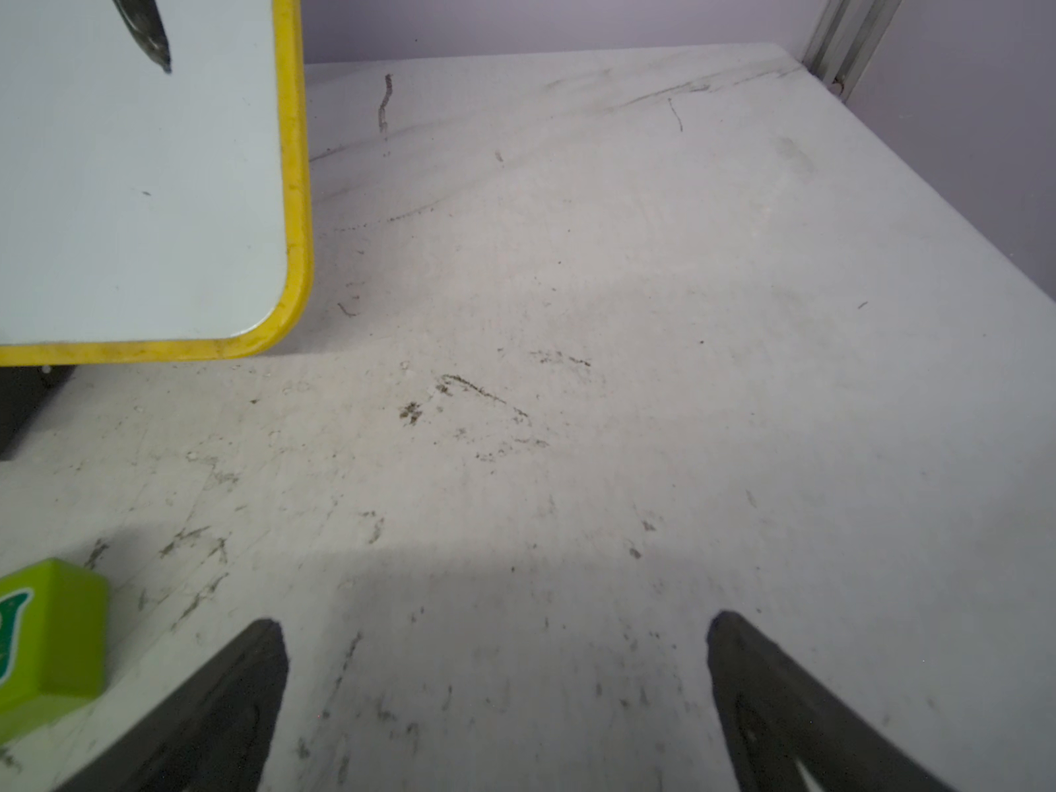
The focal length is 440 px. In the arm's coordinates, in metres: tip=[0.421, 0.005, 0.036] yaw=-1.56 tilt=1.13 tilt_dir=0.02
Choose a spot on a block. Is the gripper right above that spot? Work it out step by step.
Block: at (6, 650)
Spot straight below the gripper: (492, 660)
Offset right in the image ≈ -0.105 m
Offset up in the image ≈ -0.003 m
Image right, in the arm's axes = (cos(yaw), sin(yaw)) = (cos(-1.56), sin(-1.56)) = (0.011, -1.000)
Image up, in the arm's axes = (-sin(yaw), cos(yaw)) = (1.000, 0.011)
Move = offset right × image right + offset up × image up = -0.105 × (0.011, -1.000) + (-0.003) × (1.000, 0.011) = (-0.004, 0.105) m
Target = tip + move = (0.421, 0.005) + (-0.004, 0.105) = (0.417, 0.110) m
Length of the move = √((-0.004)² + 0.105²) = 0.105 m
Lined up (within 0.02 m)? 0.105 ≥ 0.02, so no
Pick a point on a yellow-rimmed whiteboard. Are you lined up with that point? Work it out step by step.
Yellow-rimmed whiteboard: at (90, 202)
Spot straight below the gripper: (492, 660)
Offset right in the image ≈ -0.114 m
Offset up in the image ≈ 0.095 m
Image right, in the arm's axes = (cos(yaw), sin(yaw)) = (cos(-1.56), sin(-1.56)) = (0.011, -1.000)
Image up, in the arm's axes = (-sin(yaw), cos(yaw)) = (1.000, 0.011)
Move = offset right × image right + offset up × image up = -0.114 × (0.011, -1.000) + 0.095 × (1.000, 0.011) = (0.094, 0.115) m
Target = tip + move = (0.421, 0.005) + (0.094, 0.115) = (0.515, 0.120) m
Length of the move = √(0.094² + 0.115²) = 0.149 m
Lined up (within 0.02 m)? 0.149 ≥ 0.02, so no
